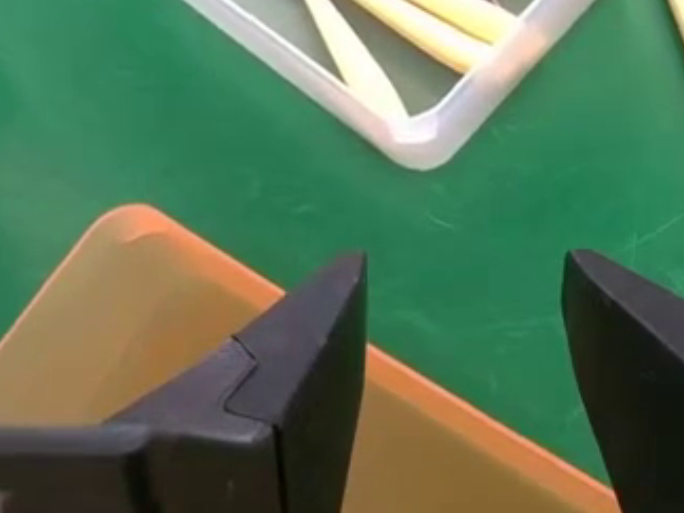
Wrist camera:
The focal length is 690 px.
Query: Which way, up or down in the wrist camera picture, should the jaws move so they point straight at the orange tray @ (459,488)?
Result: Direction: down.
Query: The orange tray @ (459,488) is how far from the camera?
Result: That's 26.9 cm.
